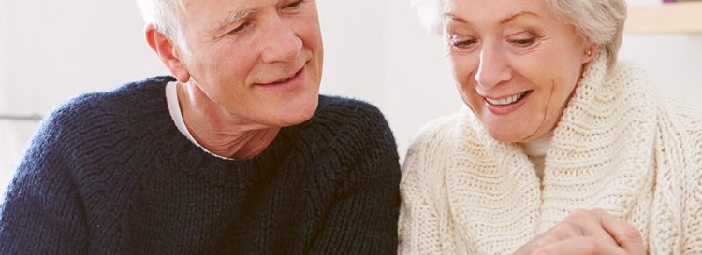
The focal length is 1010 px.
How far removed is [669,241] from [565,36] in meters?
0.31

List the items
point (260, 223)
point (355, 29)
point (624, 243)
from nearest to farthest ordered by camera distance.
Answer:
point (624, 243), point (260, 223), point (355, 29)

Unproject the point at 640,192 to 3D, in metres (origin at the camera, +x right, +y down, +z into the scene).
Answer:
(0.39, 0.09, 1.34)

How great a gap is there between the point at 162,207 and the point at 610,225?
2.07ft

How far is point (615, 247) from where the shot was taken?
1.20m

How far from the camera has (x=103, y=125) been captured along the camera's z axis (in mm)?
1476

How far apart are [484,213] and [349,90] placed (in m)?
2.80

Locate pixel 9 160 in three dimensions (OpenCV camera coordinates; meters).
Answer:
(-1.05, 0.10, 3.10)

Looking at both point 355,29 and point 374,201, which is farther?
point 355,29

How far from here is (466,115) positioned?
156 cm

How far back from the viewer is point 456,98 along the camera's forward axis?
158 inches

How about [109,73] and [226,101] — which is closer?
[226,101]

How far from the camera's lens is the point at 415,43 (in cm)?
419

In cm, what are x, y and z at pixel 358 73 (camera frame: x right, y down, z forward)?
(3, -23, 426)

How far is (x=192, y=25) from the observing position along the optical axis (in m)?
1.37

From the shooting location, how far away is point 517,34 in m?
1.37

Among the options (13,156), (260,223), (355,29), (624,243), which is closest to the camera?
(624,243)

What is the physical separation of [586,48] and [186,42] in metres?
0.57

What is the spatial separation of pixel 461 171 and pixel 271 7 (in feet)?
1.26

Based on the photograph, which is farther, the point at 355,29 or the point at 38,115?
the point at 355,29

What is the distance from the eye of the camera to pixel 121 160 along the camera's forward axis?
1457mm

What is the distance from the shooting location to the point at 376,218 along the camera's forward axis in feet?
4.78

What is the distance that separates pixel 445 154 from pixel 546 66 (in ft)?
0.76
